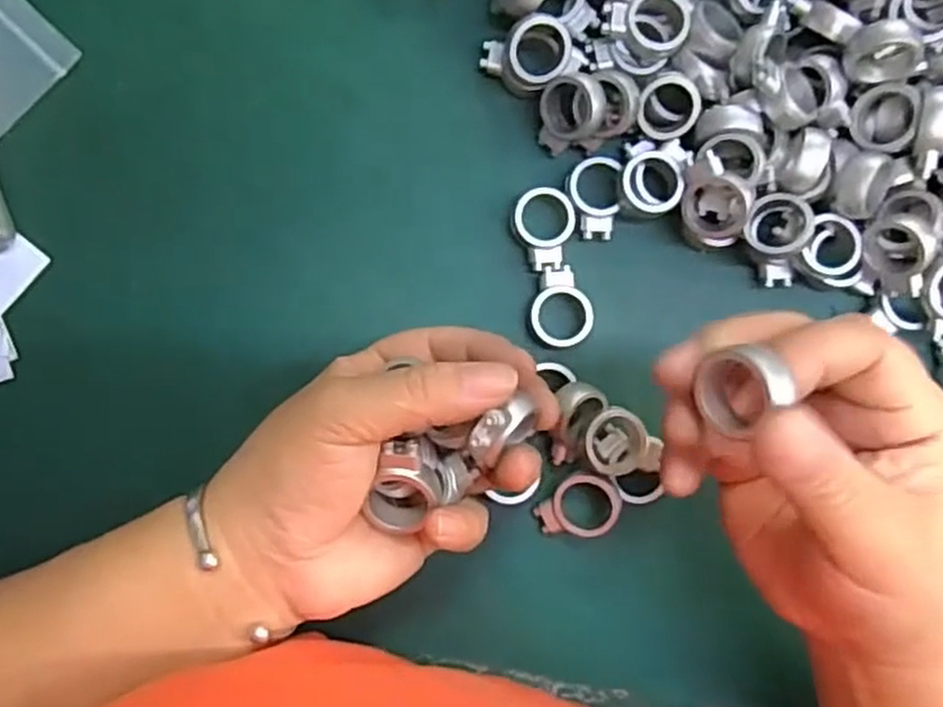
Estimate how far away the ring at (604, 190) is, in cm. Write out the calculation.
Edges: (594, 156), (590, 240)
Real size ≈ 3.6 cm
Apparent size = √((594 - 590)² + (240 - 156)²) = 84 px
Focal length ≈ 750 px
Depth = focal length × real size / apparent size = 750 × 3.6 / 84 = 32.1 cm
